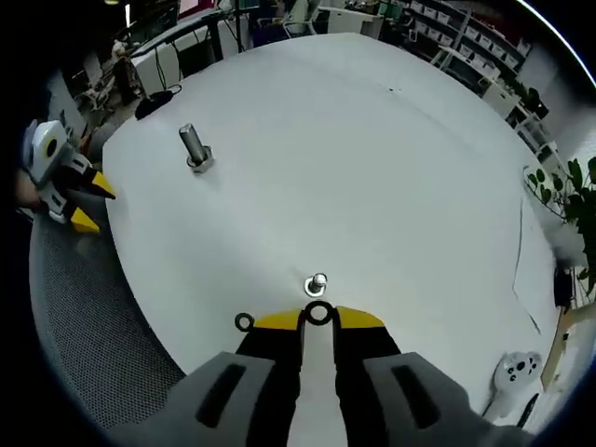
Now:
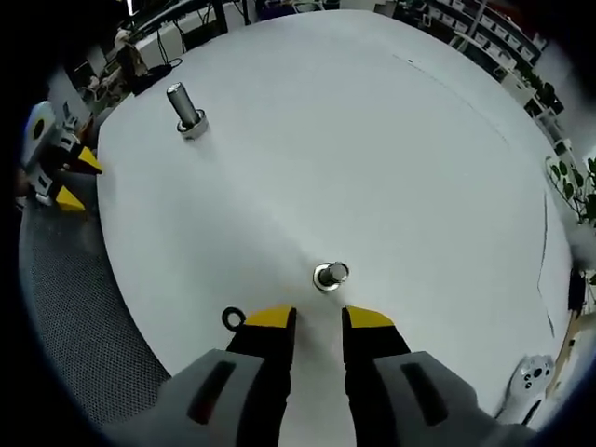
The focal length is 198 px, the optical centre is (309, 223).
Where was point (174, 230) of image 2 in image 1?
[189, 251]
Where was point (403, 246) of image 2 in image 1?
[374, 261]
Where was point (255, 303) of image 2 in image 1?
[259, 307]
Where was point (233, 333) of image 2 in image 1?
[244, 334]
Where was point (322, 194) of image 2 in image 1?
[309, 222]
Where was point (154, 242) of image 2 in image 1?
[170, 260]
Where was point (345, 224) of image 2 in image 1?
[327, 246]
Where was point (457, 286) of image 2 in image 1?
[424, 292]
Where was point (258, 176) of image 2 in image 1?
[258, 208]
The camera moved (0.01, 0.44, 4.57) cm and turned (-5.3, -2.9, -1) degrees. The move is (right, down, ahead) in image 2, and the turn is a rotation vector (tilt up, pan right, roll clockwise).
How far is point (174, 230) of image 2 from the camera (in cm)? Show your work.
Same point in image 1: (189, 251)
Lens distortion: too large to triangulate
Depth by eye: about 14.7 cm
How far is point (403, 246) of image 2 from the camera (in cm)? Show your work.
Same point in image 1: (374, 261)
Lens distortion: too large to triangulate
Depth by eye: about 14.5 cm
